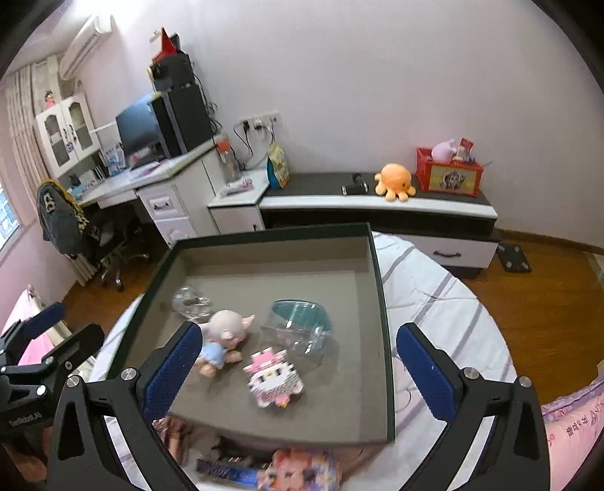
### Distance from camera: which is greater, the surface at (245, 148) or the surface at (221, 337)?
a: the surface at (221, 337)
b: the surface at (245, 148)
b

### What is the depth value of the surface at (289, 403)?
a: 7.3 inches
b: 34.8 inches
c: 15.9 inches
a

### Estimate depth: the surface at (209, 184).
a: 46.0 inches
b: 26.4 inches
a

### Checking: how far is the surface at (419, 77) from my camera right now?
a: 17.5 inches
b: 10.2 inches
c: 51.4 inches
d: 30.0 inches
d

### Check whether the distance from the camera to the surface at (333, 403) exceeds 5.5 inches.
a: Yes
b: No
a

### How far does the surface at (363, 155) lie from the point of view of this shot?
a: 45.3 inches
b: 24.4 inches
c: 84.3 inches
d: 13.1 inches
a

